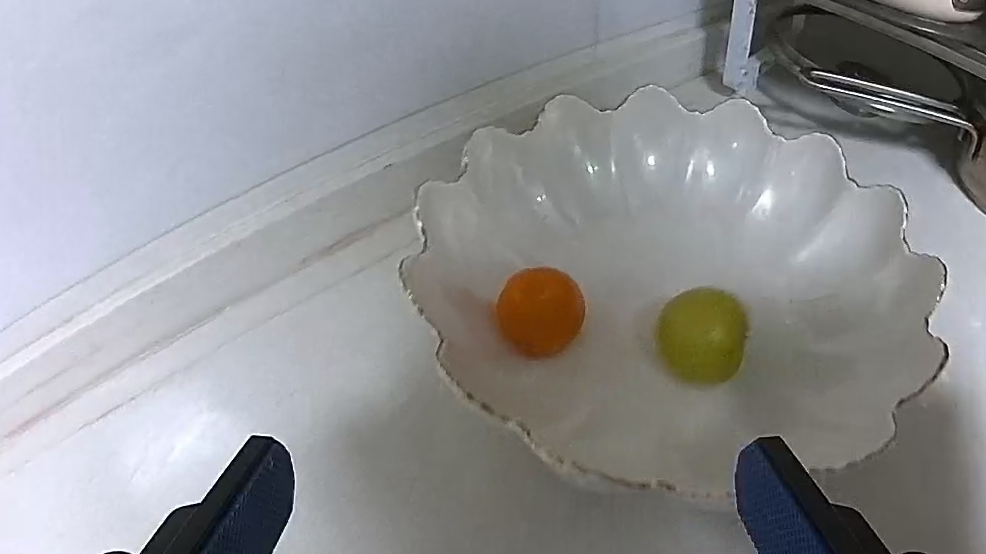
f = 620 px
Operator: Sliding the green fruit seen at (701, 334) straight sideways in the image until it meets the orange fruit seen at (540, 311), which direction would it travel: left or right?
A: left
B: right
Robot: A
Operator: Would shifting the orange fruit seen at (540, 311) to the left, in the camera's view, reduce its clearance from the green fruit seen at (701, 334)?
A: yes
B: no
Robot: B
